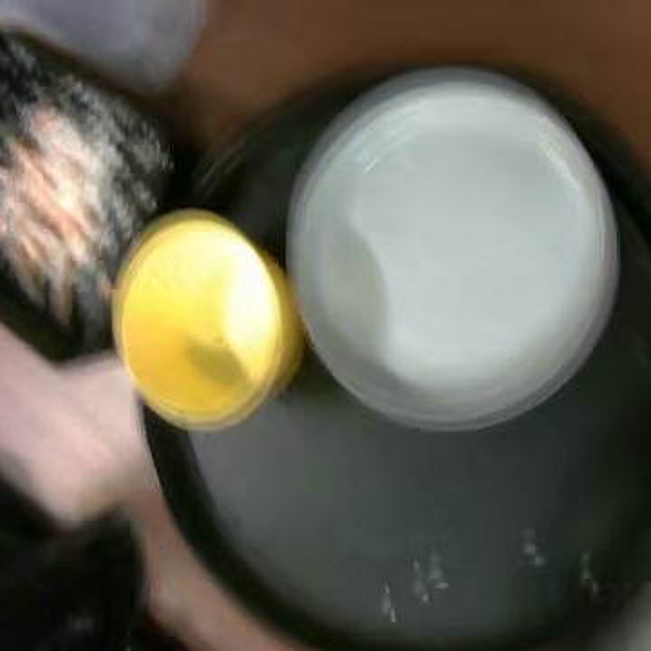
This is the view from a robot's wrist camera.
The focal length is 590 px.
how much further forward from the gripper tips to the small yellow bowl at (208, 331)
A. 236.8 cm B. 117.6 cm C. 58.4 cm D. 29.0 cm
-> D.
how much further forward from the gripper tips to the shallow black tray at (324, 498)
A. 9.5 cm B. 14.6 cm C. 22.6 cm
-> C.
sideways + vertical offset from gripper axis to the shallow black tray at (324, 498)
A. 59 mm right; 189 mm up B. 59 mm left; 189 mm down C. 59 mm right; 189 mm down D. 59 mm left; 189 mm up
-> B.
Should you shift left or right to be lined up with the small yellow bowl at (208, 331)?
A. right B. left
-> B.
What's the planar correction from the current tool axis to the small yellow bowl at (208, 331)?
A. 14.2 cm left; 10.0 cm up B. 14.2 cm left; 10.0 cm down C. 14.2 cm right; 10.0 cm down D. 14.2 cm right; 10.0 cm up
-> B.
